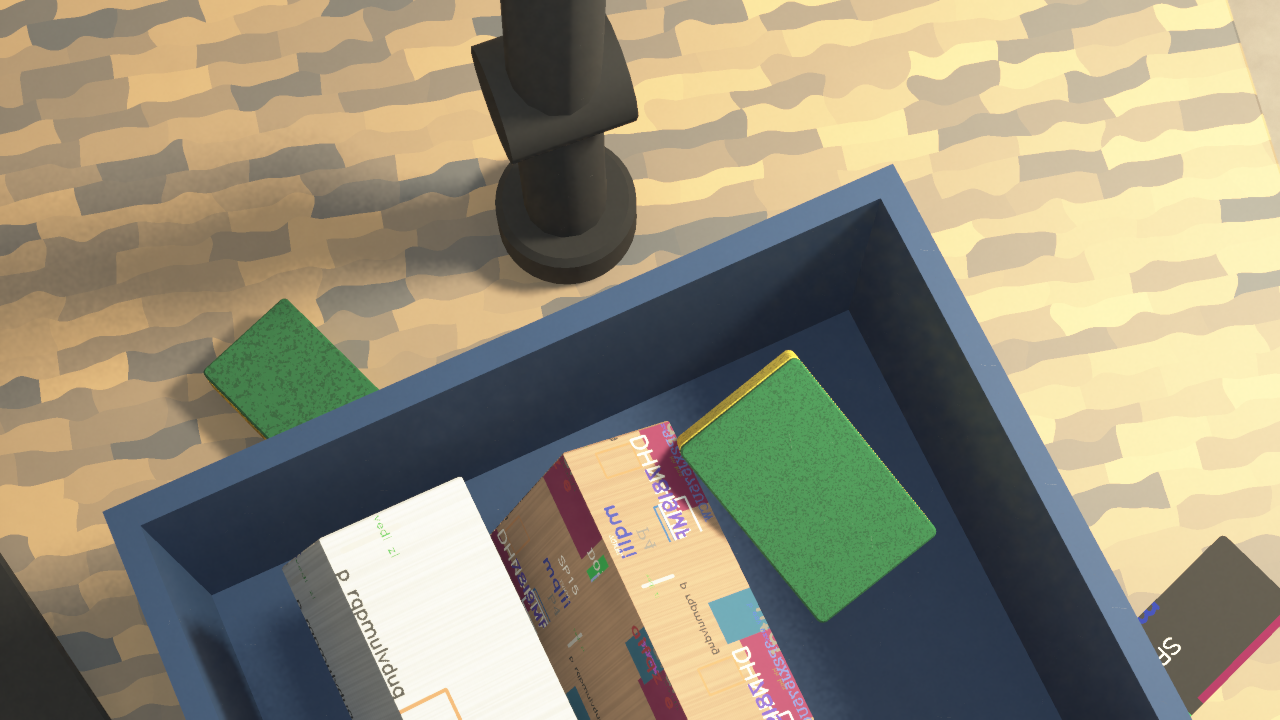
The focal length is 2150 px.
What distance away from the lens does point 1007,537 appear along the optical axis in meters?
1.057

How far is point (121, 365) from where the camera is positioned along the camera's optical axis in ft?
3.833

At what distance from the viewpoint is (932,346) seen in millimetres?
1039

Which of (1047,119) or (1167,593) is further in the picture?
(1047,119)

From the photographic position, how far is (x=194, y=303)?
1.179 meters

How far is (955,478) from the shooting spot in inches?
43.54

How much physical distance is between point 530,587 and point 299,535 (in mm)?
137

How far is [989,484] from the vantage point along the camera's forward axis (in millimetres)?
1047

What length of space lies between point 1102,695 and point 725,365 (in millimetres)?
276

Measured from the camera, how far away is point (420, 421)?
3.322 ft

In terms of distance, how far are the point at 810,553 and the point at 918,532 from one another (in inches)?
2.00

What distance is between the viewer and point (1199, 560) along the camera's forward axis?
1.135 metres

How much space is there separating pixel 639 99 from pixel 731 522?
0.250 meters

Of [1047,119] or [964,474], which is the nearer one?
[964,474]

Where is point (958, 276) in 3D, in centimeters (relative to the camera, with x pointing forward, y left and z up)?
(118.2, -17.5, 4.6)

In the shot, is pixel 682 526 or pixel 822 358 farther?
pixel 822 358

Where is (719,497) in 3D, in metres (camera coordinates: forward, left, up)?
(0.983, -0.036, -0.063)
